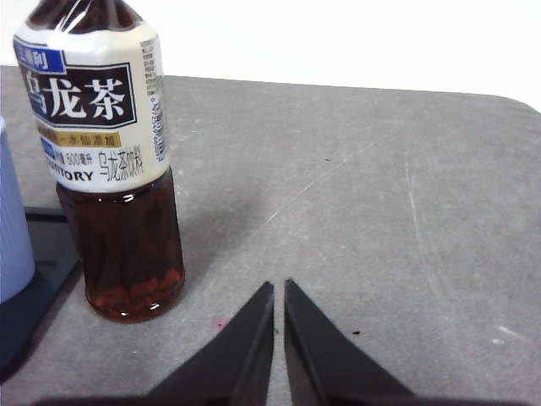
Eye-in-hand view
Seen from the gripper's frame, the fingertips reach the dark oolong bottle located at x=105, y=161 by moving 79 millimeters to the left, 26 millimeters up and 65 millimeters forward.
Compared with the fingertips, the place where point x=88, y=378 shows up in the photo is lower.
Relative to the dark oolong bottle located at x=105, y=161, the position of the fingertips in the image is lower.
